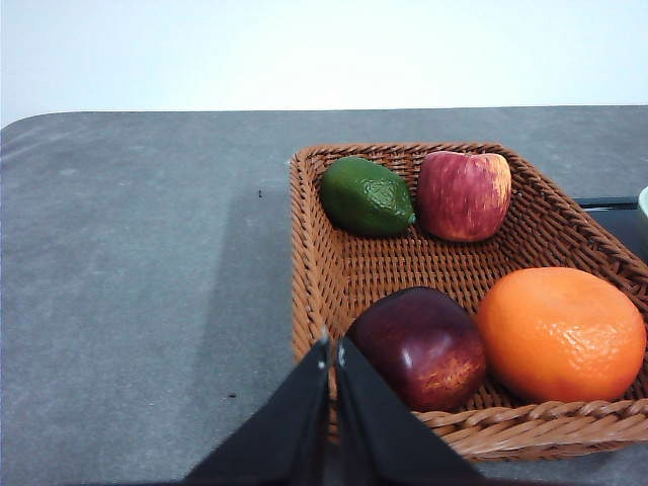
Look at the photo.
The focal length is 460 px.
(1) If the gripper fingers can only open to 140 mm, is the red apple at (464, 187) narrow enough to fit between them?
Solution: Yes.
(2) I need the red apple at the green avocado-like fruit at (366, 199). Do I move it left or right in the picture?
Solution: left
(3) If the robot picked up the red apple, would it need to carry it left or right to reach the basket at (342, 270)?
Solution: left
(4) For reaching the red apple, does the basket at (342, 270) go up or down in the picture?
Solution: up
